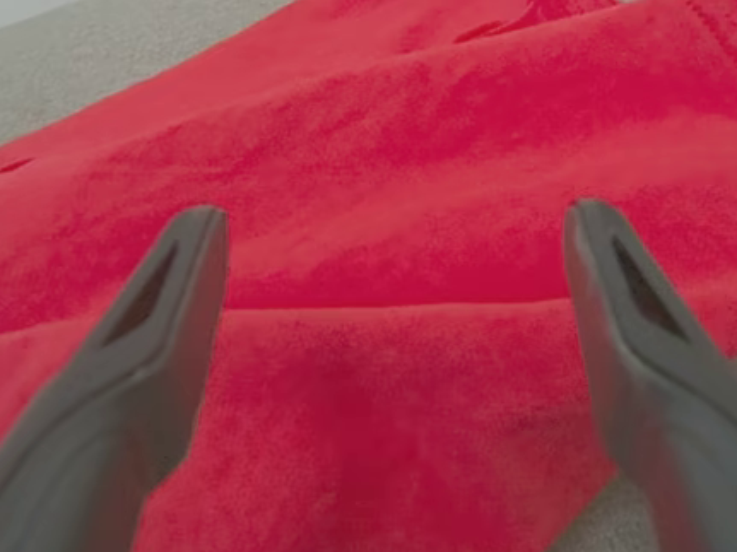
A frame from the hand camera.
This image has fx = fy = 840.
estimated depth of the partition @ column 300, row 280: not in the image
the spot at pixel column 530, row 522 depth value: 0.152 metres
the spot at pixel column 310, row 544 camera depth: 0.146 metres
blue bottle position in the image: blue bottle not visible
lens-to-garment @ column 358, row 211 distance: 0.196 metres
